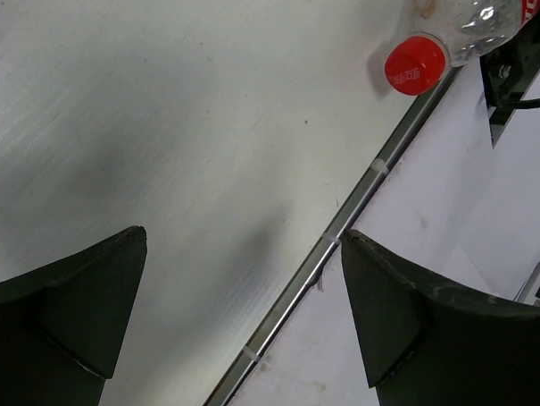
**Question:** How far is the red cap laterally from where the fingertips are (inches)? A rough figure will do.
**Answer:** right: 4 in

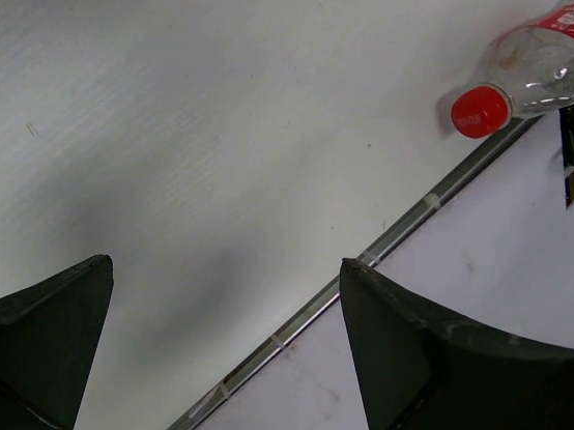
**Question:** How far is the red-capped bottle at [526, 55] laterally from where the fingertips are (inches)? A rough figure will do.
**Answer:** right: 7 in

